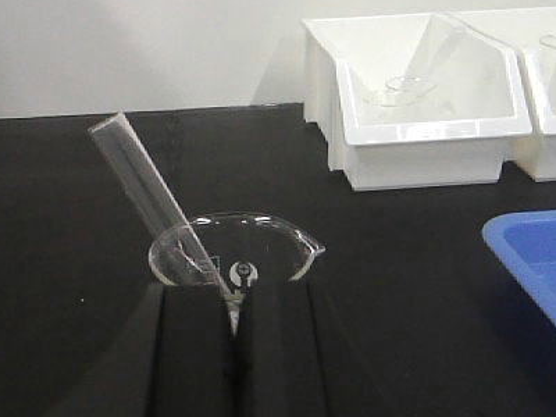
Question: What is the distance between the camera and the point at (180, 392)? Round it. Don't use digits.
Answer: Three inches.

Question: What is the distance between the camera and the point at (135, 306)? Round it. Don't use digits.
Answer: Eighteen inches.

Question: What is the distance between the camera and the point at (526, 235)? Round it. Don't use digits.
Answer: Nineteen inches.

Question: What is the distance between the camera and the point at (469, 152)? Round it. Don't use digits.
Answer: Twenty-three inches.

